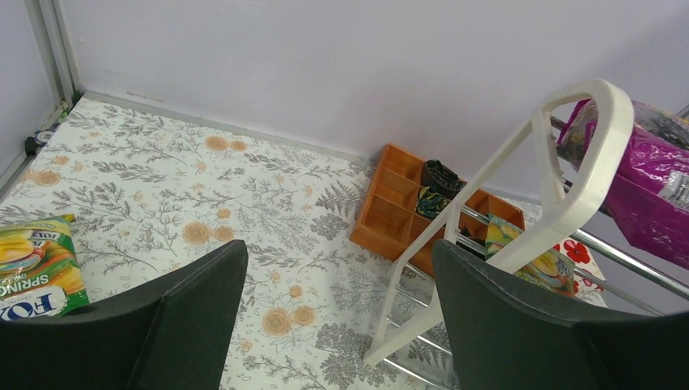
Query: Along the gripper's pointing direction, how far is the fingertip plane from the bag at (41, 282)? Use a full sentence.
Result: Along the gripper's pointing direction, the bag at (41, 282) lies ahead of the fingertips by 98 millimetres.
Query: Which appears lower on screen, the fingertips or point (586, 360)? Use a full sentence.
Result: In the image, point (586, 360) appears lower than the fingertips.
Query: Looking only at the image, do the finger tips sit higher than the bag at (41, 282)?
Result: Yes.
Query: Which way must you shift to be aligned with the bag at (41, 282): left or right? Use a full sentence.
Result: Relative to the end effector, the bag at (41, 282) falls on the left.
